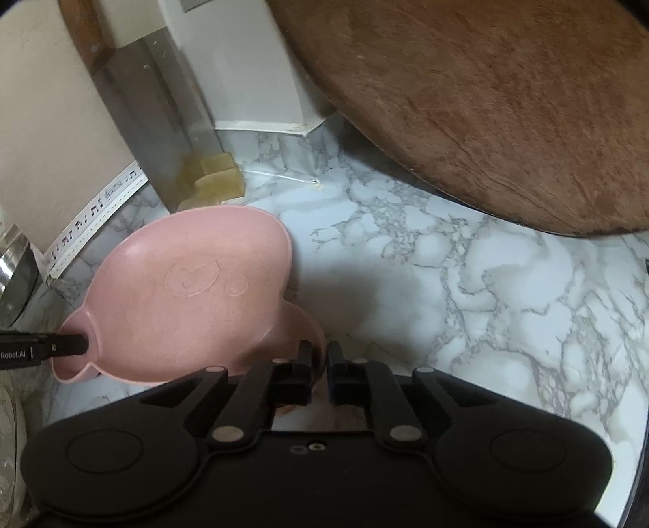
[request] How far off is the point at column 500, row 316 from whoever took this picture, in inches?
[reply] ~6.7 in.
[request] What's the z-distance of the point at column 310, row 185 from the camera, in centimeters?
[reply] ~28.4 cm.
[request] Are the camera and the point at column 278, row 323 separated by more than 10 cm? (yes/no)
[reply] Yes.
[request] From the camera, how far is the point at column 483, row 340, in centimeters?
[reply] ~16.5 cm.
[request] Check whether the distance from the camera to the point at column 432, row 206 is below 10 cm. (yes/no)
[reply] No.
